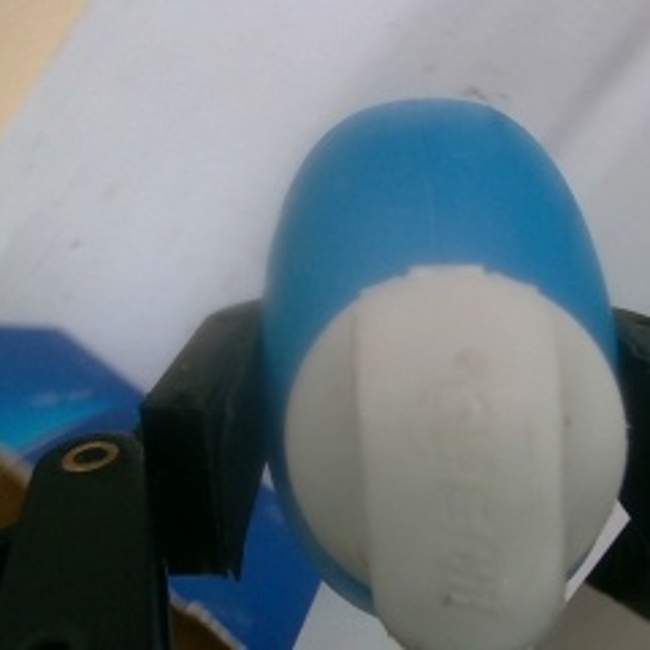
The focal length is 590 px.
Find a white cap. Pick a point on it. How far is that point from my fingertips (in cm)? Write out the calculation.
Where the fingertips would meet: at (418, 364), depth ≈ 11.4 cm
White cap: at (459, 445), depth ≈ 5.9 cm
Ahead = object depth - fingertip depth = 5.9 - 11.4 = -5.5 cm
Right of the fingertips ≈ 0.0 cm
Down from the fingertips ≈ 0.5 cm
Distance = √(ahead² + right² + down²) = √((-5.5)² + 0.0² + 0.5²) = 5.5 cm
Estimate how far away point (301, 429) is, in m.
0.070
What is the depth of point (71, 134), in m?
0.412
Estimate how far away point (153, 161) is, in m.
0.406
